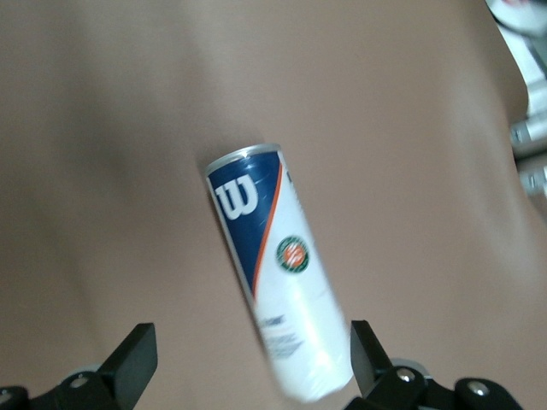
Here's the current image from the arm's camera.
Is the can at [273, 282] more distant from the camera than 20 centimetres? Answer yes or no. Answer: yes
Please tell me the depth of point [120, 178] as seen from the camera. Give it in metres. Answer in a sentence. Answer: The z-distance from the camera to point [120, 178] is 0.289 metres.
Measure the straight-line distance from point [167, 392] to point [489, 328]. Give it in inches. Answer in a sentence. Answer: The straight-line distance between point [167, 392] and point [489, 328] is 13.5 inches.
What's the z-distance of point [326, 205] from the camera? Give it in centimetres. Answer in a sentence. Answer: The estimated depth of point [326, 205] from the camera is 34.7 centimetres.
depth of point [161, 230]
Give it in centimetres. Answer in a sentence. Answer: The distance from the camera to point [161, 230] is 29.4 centimetres.
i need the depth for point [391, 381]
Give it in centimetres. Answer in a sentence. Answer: Seen from the camera, point [391, 381] lies at a depth of 10.1 centimetres.
